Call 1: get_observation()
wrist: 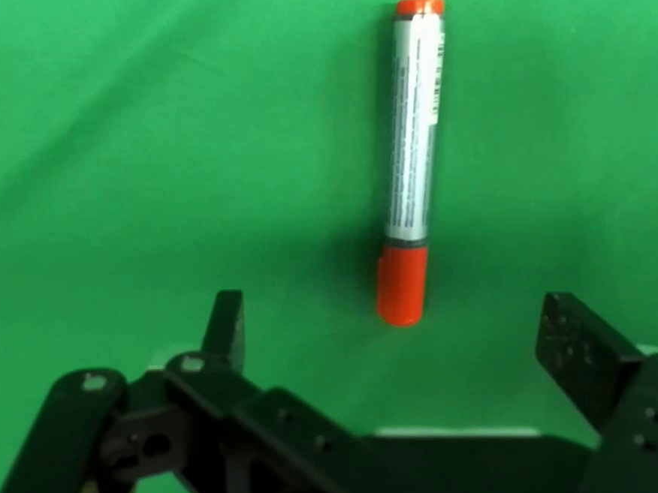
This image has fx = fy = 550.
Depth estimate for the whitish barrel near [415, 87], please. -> roughly 202 mm
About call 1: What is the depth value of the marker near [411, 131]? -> roughly 207 mm
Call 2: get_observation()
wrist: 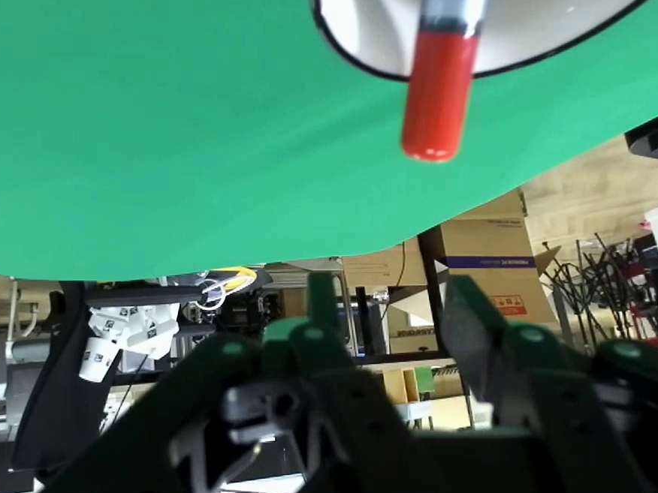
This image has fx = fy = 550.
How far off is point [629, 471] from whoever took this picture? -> roughly 80 mm
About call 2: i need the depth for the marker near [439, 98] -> roughly 151 mm
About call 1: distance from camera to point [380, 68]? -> roughly 214 mm
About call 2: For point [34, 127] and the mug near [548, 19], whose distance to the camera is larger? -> point [34, 127]
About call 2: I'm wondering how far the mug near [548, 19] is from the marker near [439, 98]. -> roughly 40 mm
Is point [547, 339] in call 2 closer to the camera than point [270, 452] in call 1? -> no
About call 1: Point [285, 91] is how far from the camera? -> roughly 215 mm
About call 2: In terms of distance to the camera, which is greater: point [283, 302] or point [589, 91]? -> point [283, 302]
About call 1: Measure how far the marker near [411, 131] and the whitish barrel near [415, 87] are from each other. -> roughly 16 mm
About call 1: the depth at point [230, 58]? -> roughly 211 mm
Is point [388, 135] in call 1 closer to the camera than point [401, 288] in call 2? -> yes
